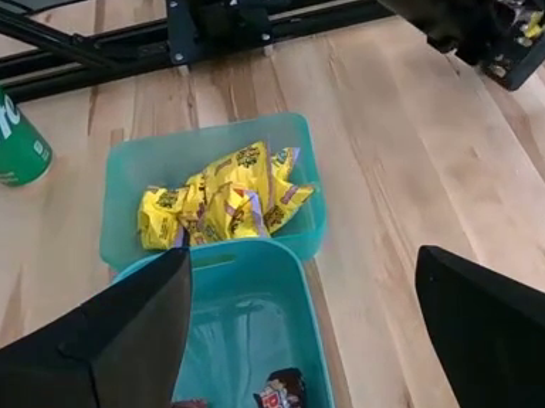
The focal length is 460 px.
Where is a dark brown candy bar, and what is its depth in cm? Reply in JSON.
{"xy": [281, 397], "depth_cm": 33.8}
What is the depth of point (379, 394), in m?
0.347
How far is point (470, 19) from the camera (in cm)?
39.8
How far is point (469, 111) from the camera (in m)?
0.478
